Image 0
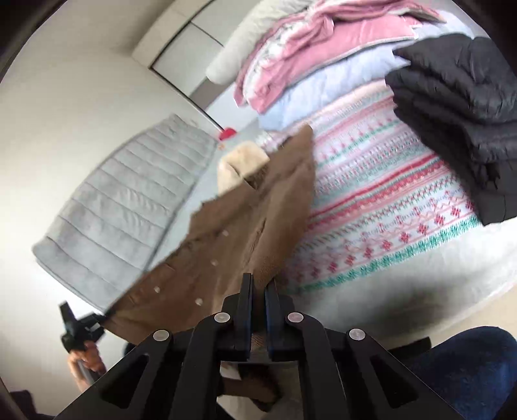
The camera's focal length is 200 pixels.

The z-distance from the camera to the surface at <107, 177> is 0.94 meters.
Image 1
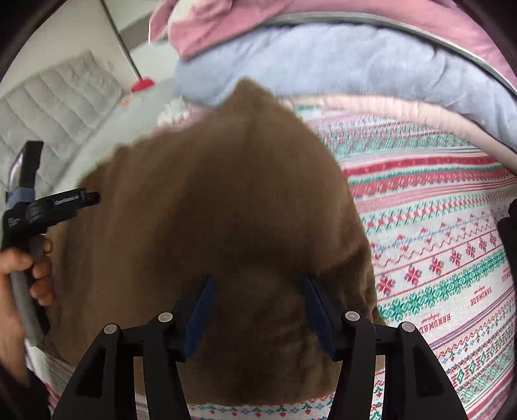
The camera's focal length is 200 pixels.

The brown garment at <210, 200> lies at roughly 0.14 meters from the camera.
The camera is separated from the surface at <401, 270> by 0.14 meters.
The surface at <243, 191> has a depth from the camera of 0.14 meters.
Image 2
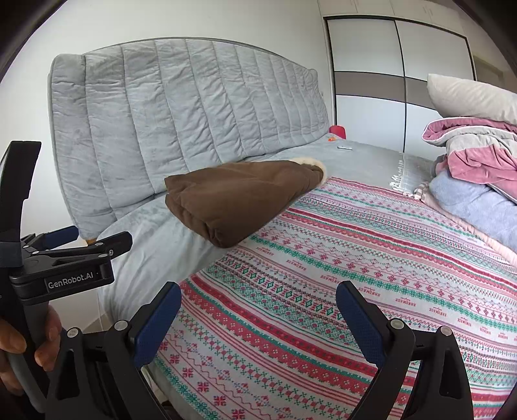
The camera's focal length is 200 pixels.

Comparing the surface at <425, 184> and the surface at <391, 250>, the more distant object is the surface at <425, 184>.
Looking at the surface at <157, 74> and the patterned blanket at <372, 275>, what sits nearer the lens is the patterned blanket at <372, 275>.
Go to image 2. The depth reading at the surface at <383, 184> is 0.68 meters.
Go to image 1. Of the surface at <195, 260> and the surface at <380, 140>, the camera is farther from the surface at <380, 140>.
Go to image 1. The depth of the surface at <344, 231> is 0.12 meters.
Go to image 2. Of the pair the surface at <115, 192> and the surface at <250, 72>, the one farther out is the surface at <250, 72>.
